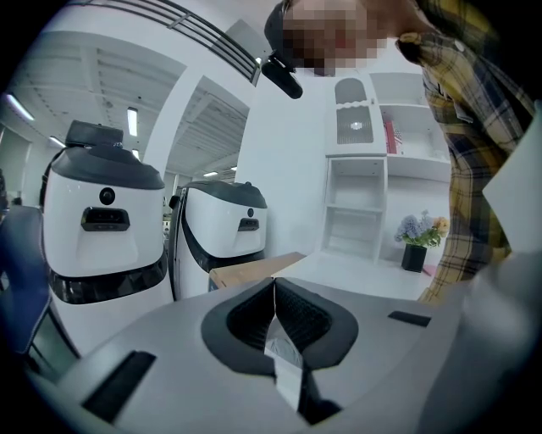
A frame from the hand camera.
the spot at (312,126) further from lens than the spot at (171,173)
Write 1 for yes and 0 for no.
0
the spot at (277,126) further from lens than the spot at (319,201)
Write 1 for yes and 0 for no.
1
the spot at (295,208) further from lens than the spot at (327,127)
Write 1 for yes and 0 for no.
1
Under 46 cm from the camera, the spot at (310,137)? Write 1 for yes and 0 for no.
0
